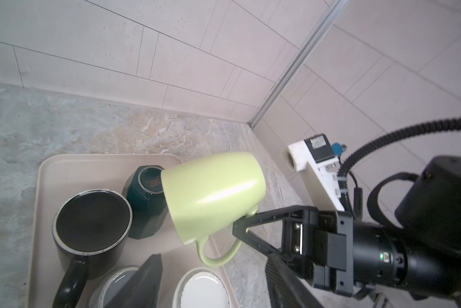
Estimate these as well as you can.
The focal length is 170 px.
**In a straight line, is the dark mug @ (93,219) within 43 cm of where the gripper's fingertips are? Answer in JSON.**
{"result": true}

**The light green mug @ (214,188) is where the dark mug @ (93,219) has to end up. Which way does it move, left or right? Answer in JSON.**
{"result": "right"}

**Would the handle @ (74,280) be described as being to the right of the gripper? Answer in JSON.**
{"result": false}

**The light green mug @ (214,188) won't move. To reach it, does the handle go up or down in the image? Answer in JSON.**
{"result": "up"}

